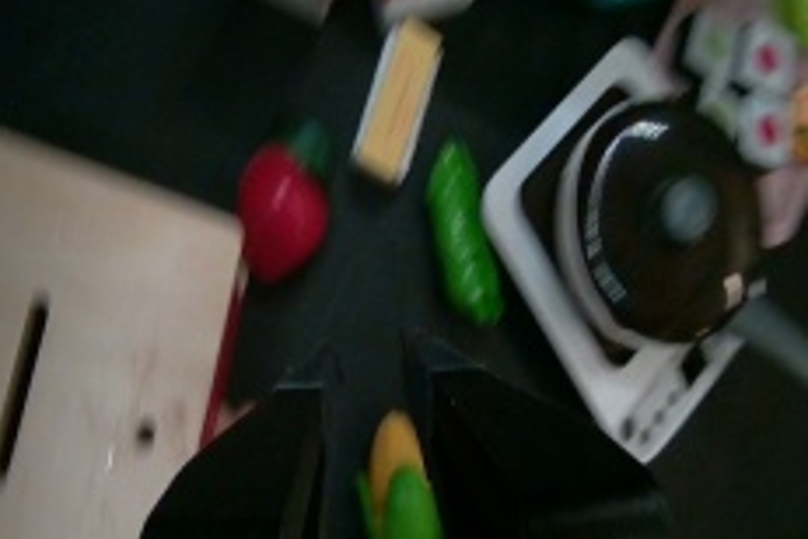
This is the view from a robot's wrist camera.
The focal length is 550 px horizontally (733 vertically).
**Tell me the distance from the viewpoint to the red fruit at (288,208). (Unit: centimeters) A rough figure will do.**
approx. 30 centimeters

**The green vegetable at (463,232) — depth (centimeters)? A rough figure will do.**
approx. 33 centimeters

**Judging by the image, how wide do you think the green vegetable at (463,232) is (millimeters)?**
approx. 27 millimeters

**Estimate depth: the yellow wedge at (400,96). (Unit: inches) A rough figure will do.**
approx. 13 inches

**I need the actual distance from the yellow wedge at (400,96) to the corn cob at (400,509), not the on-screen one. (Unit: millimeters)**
approx. 180 millimeters

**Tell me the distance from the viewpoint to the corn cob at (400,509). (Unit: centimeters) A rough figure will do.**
approx. 29 centimeters

